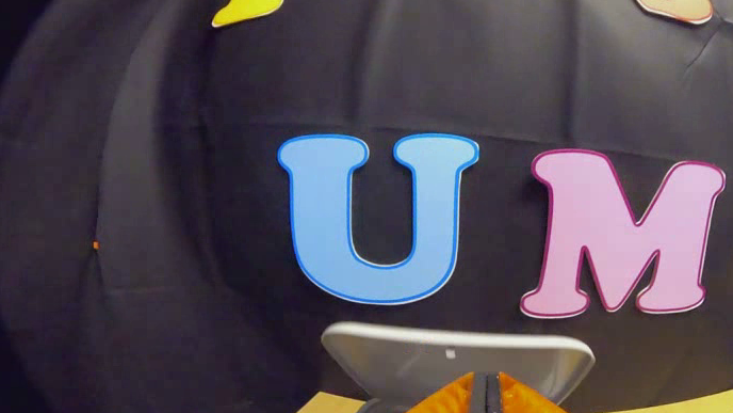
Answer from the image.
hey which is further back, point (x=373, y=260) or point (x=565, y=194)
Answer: point (x=373, y=260)
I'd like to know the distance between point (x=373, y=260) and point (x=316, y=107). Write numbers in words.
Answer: thirty-one centimetres
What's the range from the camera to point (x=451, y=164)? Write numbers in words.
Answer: fifty centimetres
